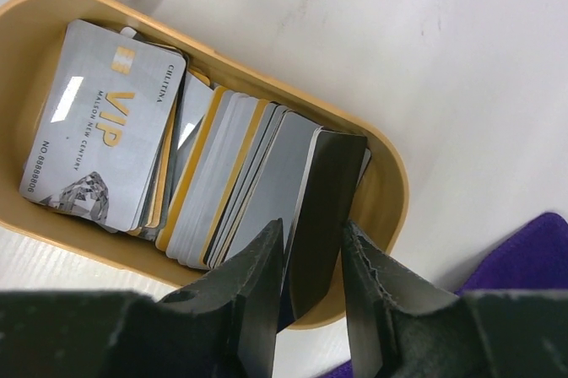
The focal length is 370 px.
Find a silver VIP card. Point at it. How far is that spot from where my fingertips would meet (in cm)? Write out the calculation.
Where the fingertips would meet: pixel (311, 226), depth ≈ 15.0 cm
Silver VIP card: pixel (116, 78), depth ≈ 16.7 cm
Ahead = object depth − fingertip depth = 16.7 − 15.0 = 1.7 cm
Right of the fingertips ≈ -9.0 cm
Down from the fingertips ≈ -6.6 cm
Straight-line distance = √(ahead² + right² + down²) = √(1.7² + (-9.0)² + (-6.6)²) = 11.3 cm
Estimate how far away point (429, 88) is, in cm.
21.3
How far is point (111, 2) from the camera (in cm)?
14.8
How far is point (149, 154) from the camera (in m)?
0.17
